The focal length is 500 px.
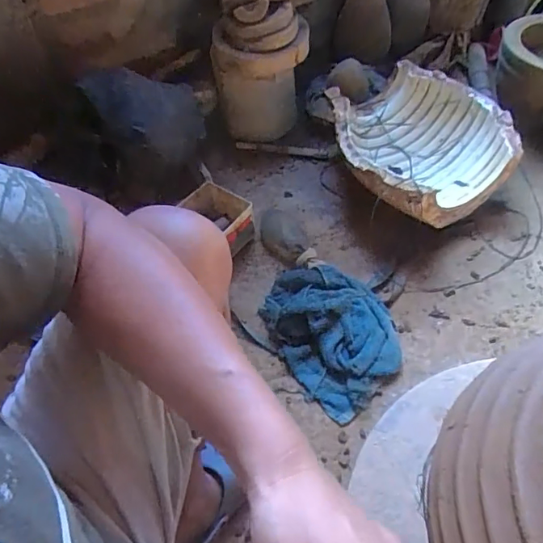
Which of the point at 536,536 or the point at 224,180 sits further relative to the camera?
the point at 224,180

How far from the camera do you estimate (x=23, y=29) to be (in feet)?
3.24

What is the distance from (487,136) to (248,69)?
49.8 centimetres

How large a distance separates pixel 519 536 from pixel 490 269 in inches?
29.17

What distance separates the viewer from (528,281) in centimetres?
93.7

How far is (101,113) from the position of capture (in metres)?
0.89

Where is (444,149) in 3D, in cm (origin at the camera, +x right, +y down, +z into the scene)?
(36.4, -25.6, 106.4)

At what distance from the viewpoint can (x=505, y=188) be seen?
1008 mm

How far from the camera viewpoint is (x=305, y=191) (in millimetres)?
1086

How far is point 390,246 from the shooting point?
972mm

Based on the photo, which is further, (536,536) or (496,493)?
(496,493)

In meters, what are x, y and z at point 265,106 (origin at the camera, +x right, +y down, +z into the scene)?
(-0.013, -0.365, 1.114)

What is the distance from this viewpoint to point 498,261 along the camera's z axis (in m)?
0.96

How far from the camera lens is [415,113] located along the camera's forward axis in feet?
3.51

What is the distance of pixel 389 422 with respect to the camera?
1.785 ft

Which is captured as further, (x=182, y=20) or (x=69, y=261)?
(x=182, y=20)

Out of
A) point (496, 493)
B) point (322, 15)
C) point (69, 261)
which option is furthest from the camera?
point (322, 15)

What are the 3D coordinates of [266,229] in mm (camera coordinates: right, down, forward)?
(-10, -81, 986)

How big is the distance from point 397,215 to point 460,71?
452mm

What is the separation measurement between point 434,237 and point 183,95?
0.57 metres

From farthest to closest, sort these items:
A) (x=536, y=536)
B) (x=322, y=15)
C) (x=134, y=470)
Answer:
(x=322, y=15) → (x=134, y=470) → (x=536, y=536)

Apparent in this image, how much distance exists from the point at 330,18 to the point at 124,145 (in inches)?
25.18

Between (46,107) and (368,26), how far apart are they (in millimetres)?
715
